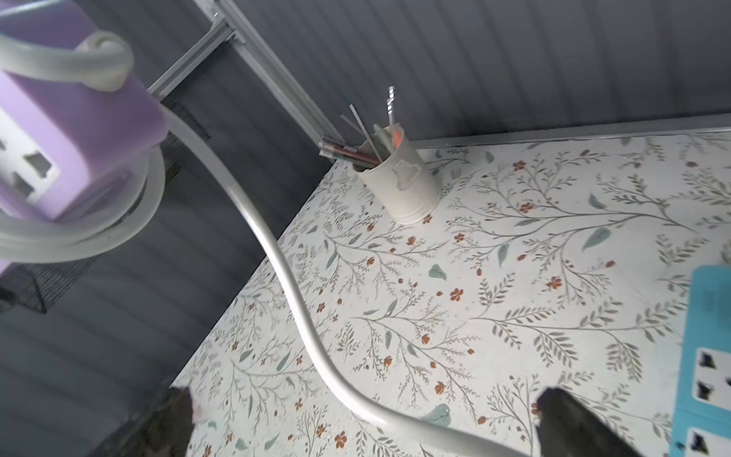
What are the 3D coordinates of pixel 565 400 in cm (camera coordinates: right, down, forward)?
(4.7, 3.8, 8.7)

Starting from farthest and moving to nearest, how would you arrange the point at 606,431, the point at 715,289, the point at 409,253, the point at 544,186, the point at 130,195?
1. the point at 409,253
2. the point at 544,186
3. the point at 715,289
4. the point at 130,195
5. the point at 606,431

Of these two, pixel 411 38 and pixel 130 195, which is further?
pixel 411 38

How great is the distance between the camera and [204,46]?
73.3cm

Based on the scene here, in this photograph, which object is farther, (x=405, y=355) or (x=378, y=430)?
(x=405, y=355)

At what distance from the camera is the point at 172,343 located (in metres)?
0.787

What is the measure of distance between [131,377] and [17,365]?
18.0 cm

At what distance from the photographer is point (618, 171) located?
385 mm

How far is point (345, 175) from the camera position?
806 millimetres

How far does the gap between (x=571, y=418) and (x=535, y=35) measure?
1.485 feet

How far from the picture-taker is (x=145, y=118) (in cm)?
11.5

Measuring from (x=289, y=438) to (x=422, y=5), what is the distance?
559 mm

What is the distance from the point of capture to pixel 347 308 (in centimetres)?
53.9

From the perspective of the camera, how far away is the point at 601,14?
0.360 meters

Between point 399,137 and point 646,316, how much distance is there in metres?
0.338

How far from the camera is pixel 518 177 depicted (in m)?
0.472

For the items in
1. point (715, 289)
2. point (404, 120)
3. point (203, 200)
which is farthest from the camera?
point (203, 200)

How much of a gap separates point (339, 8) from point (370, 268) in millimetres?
401

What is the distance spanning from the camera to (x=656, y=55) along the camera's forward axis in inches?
14.23

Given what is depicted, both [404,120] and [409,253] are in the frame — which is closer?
[409,253]

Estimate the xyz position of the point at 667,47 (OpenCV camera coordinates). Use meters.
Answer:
(0.307, -0.172, 0.351)

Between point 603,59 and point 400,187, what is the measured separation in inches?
10.93

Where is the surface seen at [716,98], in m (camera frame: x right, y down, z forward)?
(0.365, -0.127, 0.362)
